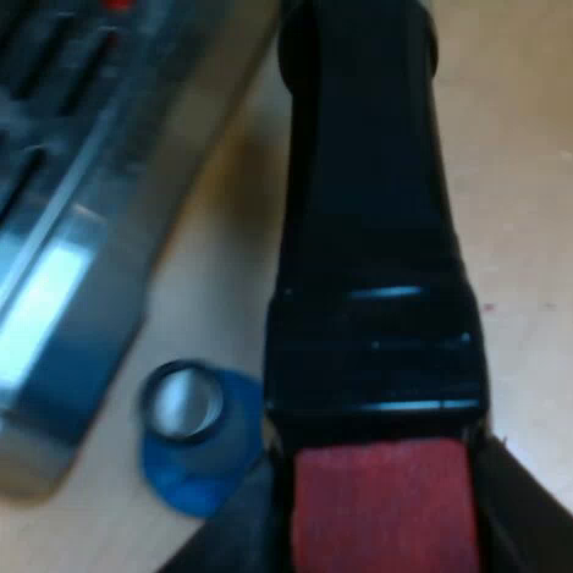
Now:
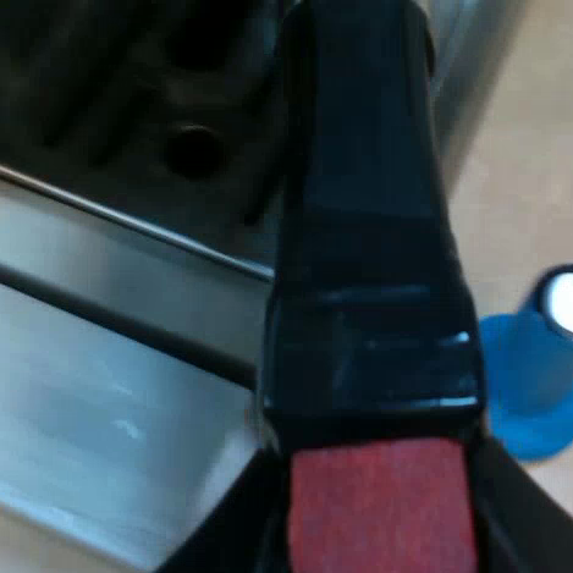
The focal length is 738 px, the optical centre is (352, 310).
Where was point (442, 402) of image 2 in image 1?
moved
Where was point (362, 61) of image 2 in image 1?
moved
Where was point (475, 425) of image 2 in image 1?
on the gripper
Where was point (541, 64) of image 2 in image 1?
hidden
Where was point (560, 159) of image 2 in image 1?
hidden
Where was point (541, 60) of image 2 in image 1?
hidden
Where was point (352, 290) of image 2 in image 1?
moved
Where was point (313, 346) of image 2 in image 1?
moved
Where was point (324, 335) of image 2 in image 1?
moved
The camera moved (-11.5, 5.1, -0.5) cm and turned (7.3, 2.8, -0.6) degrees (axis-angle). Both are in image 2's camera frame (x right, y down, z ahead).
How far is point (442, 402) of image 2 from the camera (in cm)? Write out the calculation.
Same point in image 1: it moved, so can't triangulate
Depth ≈ 8.2 cm
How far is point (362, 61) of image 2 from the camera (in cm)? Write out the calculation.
Same point in image 1: it moved, so can't triangulate
Depth ≈ 11.0 cm
